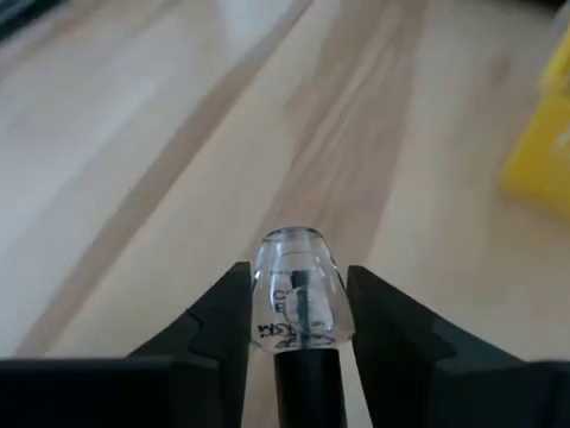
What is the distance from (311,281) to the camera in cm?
9.6

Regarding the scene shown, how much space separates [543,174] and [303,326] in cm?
14.5

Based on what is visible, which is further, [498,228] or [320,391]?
[498,228]

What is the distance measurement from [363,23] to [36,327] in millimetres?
260

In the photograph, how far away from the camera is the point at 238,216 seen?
0.551 ft

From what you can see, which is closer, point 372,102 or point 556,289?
point 556,289

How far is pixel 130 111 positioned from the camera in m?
0.199

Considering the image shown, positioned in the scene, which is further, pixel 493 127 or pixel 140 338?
pixel 493 127

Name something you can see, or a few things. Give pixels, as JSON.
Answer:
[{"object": "clear nail polish bottle", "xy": [297, 285]}]

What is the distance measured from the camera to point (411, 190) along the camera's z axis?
185mm

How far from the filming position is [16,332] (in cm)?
13.1

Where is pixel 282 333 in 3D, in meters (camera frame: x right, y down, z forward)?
(-0.001, 0.028, 0.089)

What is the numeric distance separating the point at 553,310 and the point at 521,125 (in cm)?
11.0

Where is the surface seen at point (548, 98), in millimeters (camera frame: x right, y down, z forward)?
(97, -43, 147)

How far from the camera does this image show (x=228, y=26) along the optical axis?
0.250 m

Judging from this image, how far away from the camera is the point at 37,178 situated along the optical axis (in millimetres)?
169

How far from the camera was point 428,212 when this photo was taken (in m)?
0.178
